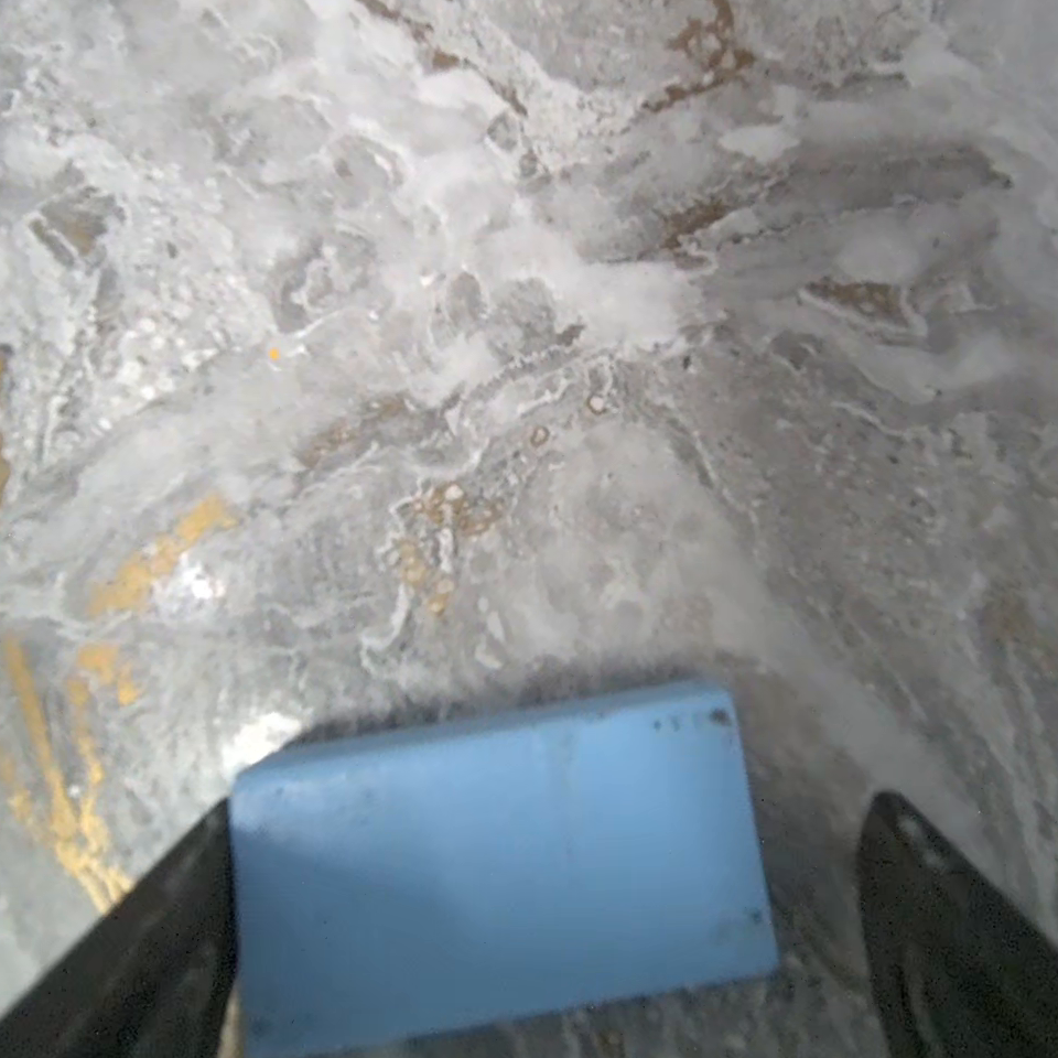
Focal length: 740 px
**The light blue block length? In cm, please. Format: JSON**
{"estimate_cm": 5.9}

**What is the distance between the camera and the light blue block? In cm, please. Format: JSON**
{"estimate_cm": 8.4}

